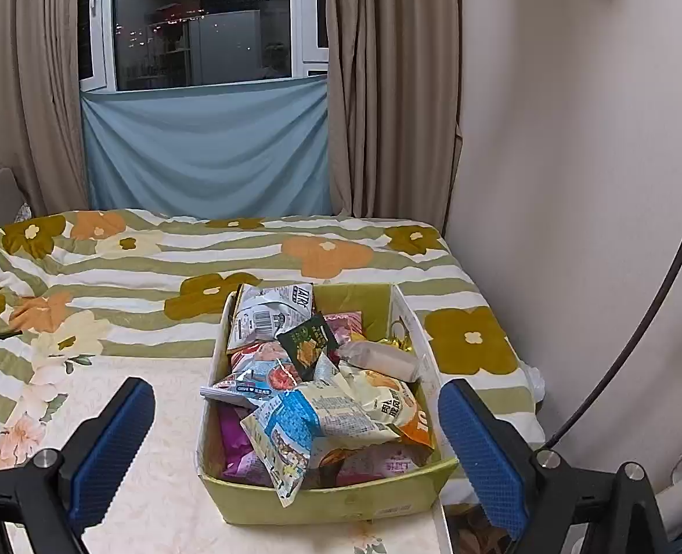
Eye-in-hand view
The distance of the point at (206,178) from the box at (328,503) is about 151.0 centimeters.
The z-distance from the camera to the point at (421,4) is 101.7 centimeters.
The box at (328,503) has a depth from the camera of 27.5 centimeters.
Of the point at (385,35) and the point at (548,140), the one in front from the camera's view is the point at (548,140).
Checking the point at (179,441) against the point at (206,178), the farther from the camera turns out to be the point at (206,178).
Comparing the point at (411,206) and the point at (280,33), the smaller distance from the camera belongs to the point at (280,33).
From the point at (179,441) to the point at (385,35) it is 140.5 centimeters.
